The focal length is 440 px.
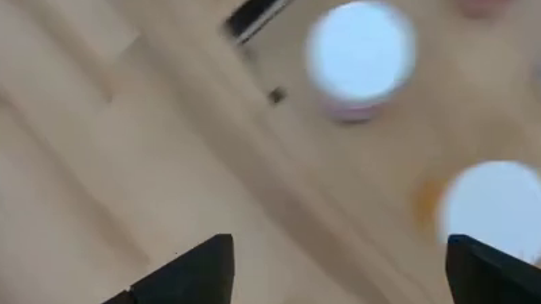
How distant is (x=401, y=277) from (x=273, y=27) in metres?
0.245

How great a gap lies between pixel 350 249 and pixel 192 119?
18.5cm

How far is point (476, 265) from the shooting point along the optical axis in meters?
0.087

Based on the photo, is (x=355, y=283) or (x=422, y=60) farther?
(x=355, y=283)

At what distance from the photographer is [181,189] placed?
40.6 cm

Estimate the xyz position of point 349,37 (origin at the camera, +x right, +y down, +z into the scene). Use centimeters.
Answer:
(3.1, -4.4, 16.9)

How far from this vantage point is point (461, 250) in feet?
0.309

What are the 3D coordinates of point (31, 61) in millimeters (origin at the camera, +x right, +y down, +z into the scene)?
(-225, -85, 437)

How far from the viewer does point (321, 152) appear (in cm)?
39.1

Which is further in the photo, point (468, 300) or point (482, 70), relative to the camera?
point (482, 70)

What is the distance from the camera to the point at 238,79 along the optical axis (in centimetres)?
40.7

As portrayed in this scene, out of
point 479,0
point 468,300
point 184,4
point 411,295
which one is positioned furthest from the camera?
point 184,4

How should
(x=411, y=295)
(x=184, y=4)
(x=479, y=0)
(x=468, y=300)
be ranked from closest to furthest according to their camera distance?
(x=468, y=300)
(x=479, y=0)
(x=411, y=295)
(x=184, y=4)

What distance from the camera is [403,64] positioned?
165 mm

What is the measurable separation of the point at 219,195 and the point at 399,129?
20.7cm

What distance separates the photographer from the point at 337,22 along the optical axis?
0.559 ft

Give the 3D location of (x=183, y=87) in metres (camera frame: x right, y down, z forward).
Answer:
(-0.079, -0.059, 0.413)

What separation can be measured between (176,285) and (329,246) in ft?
1.053

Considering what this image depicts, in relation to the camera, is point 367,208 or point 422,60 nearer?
point 422,60

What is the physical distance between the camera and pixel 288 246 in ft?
1.275

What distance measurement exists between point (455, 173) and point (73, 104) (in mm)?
350

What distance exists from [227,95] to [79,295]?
0.760ft

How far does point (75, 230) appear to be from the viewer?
41.9cm
